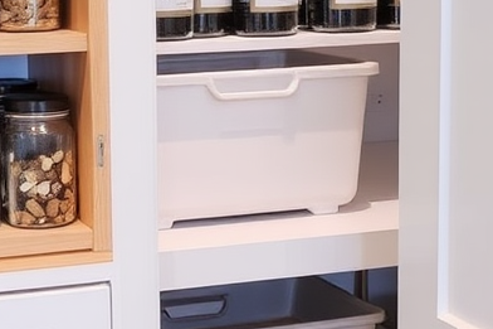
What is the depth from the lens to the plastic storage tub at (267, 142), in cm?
181.1
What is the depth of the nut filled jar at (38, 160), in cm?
160.6
